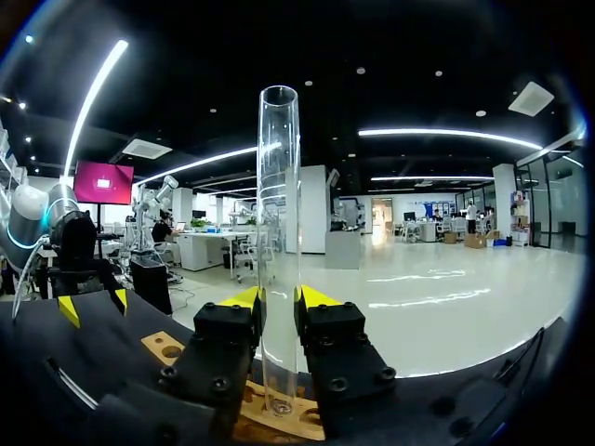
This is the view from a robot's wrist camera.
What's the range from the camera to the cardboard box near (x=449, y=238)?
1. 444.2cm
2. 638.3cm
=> 1
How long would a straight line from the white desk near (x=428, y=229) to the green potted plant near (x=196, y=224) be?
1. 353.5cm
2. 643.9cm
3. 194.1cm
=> 2
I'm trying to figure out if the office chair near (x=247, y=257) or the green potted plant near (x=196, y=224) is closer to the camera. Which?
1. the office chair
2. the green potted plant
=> 1
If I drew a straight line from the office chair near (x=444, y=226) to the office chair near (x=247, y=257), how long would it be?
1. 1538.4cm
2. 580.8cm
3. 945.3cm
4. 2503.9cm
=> 2
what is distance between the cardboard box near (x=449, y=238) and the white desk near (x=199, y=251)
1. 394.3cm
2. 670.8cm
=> 2
